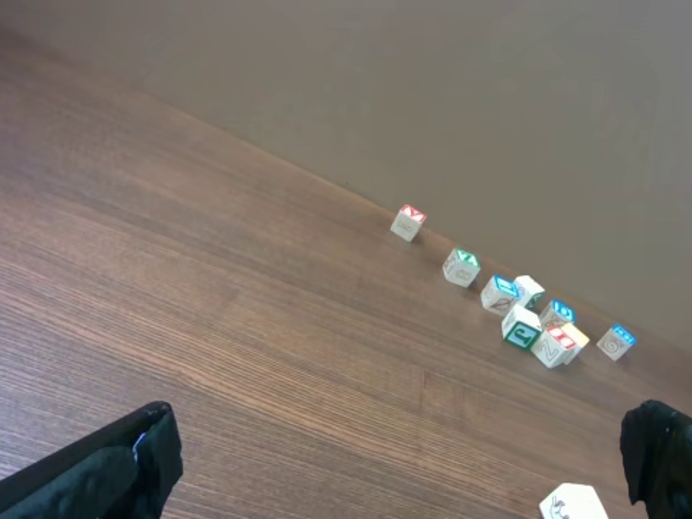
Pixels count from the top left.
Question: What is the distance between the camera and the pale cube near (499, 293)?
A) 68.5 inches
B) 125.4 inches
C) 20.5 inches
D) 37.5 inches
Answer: C)

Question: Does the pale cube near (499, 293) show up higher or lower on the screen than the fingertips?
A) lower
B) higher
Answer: B)

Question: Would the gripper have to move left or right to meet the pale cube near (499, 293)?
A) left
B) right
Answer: B)

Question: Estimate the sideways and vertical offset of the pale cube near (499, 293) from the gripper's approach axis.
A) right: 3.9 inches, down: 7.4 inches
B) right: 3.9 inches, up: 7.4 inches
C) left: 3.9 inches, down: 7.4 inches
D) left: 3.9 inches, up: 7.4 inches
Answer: A)

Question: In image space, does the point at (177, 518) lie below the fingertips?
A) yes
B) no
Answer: A)

